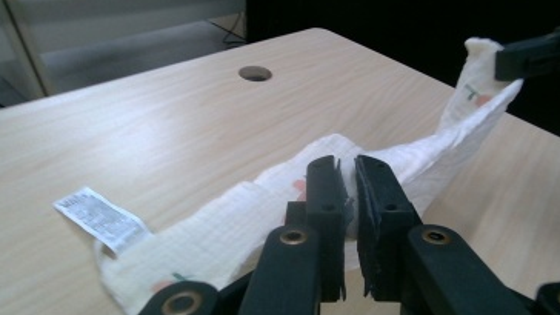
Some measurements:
(1) How wide is the white care label, so I know how far to open the claw?
Solution: 2.8 cm.
(2) camera to the cloth distance pls
Solution: 26.9 cm.
(3) If I'm looking through this camera, how far away is the white care label?
Solution: 27.2 cm.
